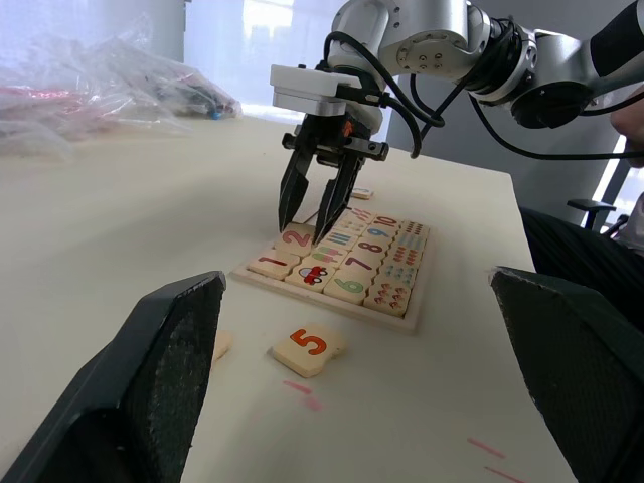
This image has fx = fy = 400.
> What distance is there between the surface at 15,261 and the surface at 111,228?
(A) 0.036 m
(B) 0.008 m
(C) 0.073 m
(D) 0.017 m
(C)
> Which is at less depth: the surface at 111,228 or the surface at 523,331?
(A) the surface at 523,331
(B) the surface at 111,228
(A)
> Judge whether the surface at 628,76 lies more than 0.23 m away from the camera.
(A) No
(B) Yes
(B)
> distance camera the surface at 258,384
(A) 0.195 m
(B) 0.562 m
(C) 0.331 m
(A)
